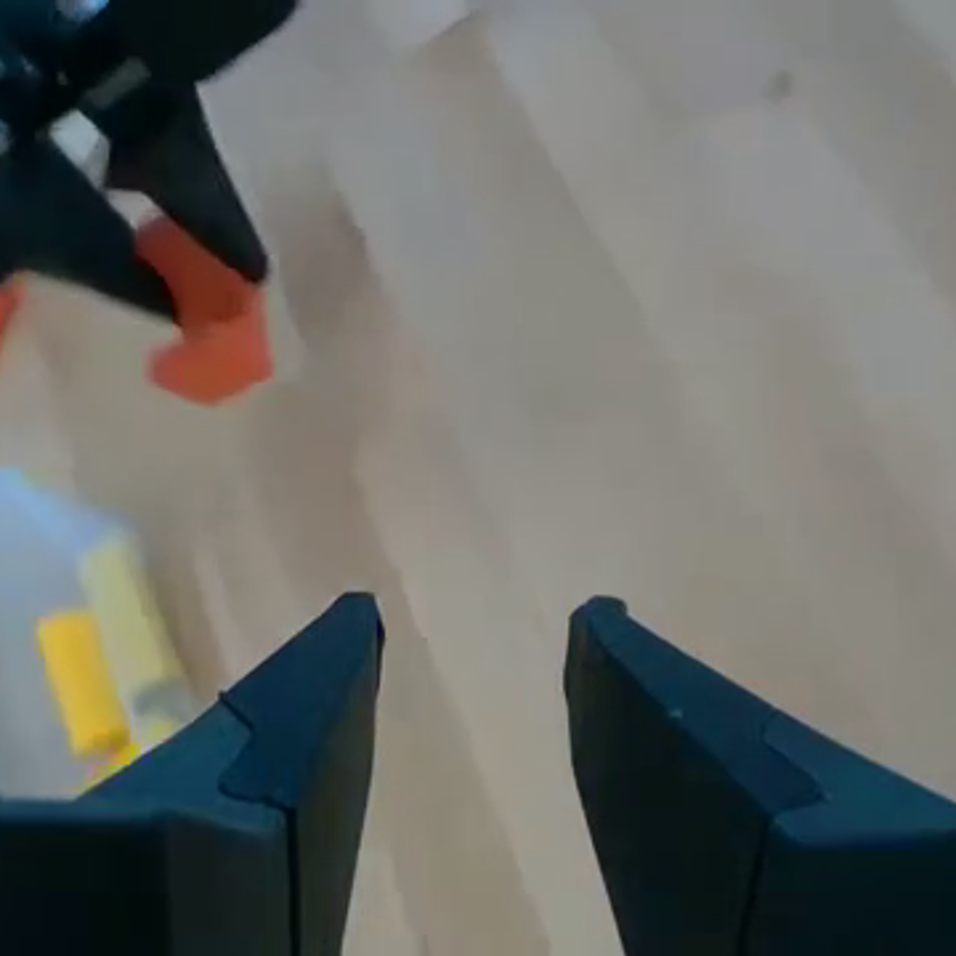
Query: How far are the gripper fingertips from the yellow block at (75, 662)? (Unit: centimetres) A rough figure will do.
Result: 33
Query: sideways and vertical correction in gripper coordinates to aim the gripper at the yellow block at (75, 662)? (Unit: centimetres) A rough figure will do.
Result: left by 16, down by 15
